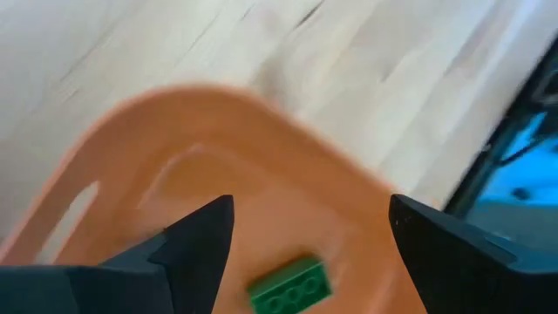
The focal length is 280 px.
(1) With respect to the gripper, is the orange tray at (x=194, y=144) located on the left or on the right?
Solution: I'd say left.
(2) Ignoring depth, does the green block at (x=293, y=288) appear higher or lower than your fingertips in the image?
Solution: The green block at (x=293, y=288) is lower in the image.
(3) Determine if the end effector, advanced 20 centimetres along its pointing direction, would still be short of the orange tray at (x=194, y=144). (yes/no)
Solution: No
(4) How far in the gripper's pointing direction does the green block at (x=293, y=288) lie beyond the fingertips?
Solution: 4.3 inches along the approach axis.
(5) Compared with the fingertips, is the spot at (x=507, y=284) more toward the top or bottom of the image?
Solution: The spot at (x=507, y=284) is nearer the bottom of the image than the fingertips.
